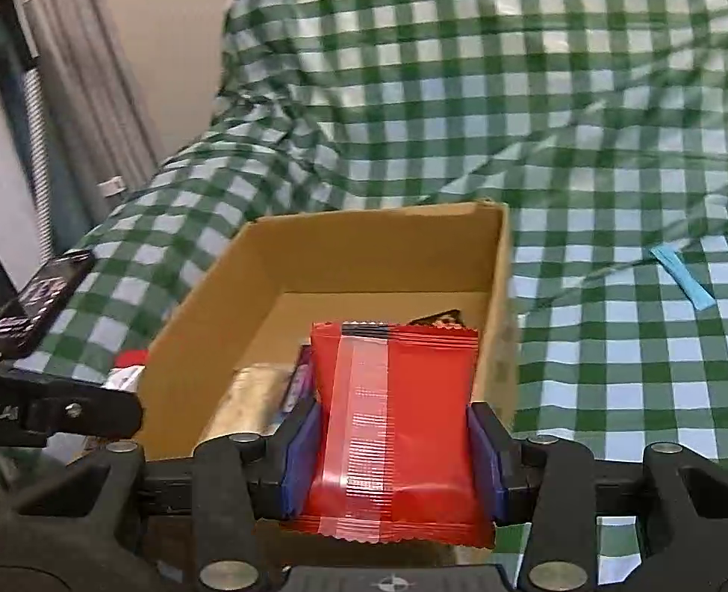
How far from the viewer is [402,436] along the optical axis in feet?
0.404

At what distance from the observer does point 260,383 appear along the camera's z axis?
0.487 m

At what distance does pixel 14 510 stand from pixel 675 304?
558 millimetres

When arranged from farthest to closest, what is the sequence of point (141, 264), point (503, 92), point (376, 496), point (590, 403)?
point (503, 92) → point (141, 264) → point (590, 403) → point (376, 496)

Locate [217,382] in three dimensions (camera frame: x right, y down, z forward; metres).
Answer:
(-0.140, 0.082, 0.515)

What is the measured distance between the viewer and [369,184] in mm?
798

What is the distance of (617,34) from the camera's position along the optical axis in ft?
2.026

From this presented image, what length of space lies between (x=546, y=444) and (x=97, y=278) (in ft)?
1.675

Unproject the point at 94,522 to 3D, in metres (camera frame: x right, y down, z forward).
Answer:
(-0.037, 0.031, 0.066)

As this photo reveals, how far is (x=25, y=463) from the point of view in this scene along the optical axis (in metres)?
0.368

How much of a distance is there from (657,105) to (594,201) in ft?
0.484

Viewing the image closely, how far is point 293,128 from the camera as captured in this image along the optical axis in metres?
0.791

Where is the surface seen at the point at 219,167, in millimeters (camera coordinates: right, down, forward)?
(-186, -164, 689)

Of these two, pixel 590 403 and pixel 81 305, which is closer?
pixel 590 403

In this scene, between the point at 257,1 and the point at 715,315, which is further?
the point at 257,1

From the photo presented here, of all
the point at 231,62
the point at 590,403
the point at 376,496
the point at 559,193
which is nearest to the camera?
the point at 376,496

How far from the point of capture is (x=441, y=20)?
69.4 centimetres

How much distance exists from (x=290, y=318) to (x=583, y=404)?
31.2 centimetres

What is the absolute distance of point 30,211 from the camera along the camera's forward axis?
1074 mm

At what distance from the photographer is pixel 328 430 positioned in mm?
125

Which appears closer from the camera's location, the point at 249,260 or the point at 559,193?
the point at 249,260

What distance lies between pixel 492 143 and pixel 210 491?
0.709 m

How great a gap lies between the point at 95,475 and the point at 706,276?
1.925 ft
